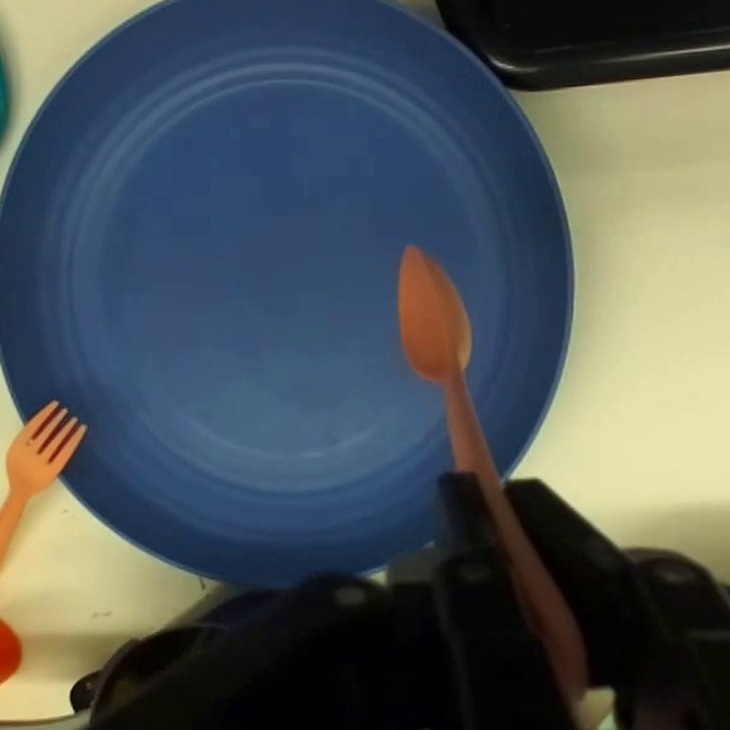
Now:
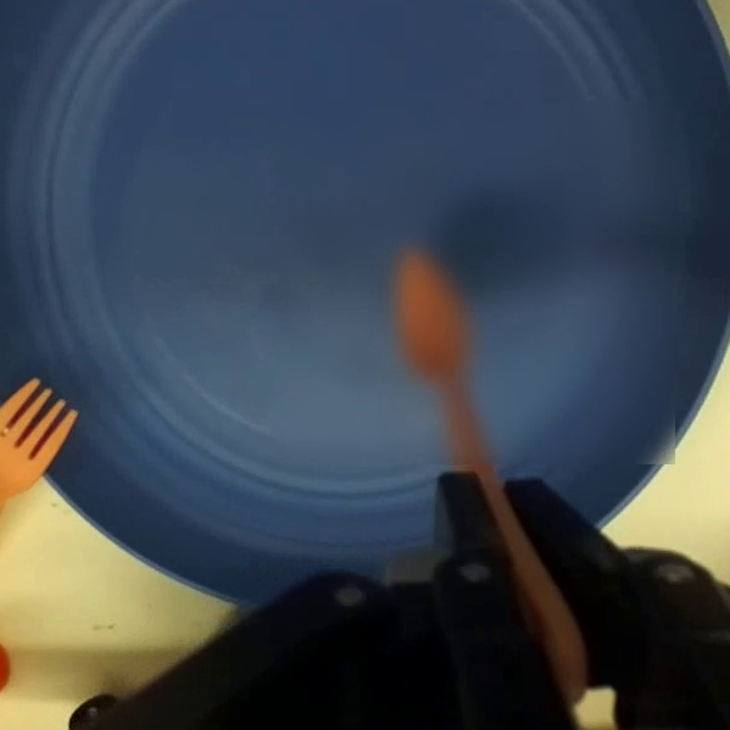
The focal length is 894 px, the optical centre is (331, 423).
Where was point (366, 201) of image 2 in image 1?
[309, 267]
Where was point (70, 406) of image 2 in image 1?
[81, 422]
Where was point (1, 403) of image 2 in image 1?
[28, 420]
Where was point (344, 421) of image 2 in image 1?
[295, 435]
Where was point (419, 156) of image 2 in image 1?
[348, 233]
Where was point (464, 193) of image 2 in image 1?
[382, 260]
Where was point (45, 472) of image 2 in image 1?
[60, 474]
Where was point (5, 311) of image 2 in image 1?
[34, 350]
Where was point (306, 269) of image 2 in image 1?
[265, 318]
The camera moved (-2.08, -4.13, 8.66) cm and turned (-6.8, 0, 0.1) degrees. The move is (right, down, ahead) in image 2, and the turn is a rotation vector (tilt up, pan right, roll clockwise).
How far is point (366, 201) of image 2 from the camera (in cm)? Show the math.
Same point in image 1: (309, 267)
Lens distortion: small
With the camera's turn undone = (309, 267) rotated by (6.8, 0, -0.1) degrees = (308, 155)
Parallax in x = 308 - 366 = -58 px
Pixels from centre = 308 - 331 = -23 px
Depth = (focal length * move right - pixels from centre * move ahead) / parallax = (894 * (-2.08) - (-23) * 8.66) / (-58) = (-1859.52 - (-199.18)) / (-58) = -1660.34 / (-58) = 28.6 cm
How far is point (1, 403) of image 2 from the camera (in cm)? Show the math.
Same point in image 1: (28, 420)
Lens distortion: small
With the camera's turn undone = (28, 420) rotated by (6.8, 0, -0.1) degrees = (26, 314)
Parallax in y = 314 - 403 = -89 px
Pixels from centre = 314 - 423 = -109 px
Depth = (focal length * move down - pixels from centre * move ahead) / parallax = (894 * (-4.13) - (-109) * 8.66) / (-89) = (-3692.22 - (-943.94)) / (-89) = -2748.28 / (-89) = 30.9 cm
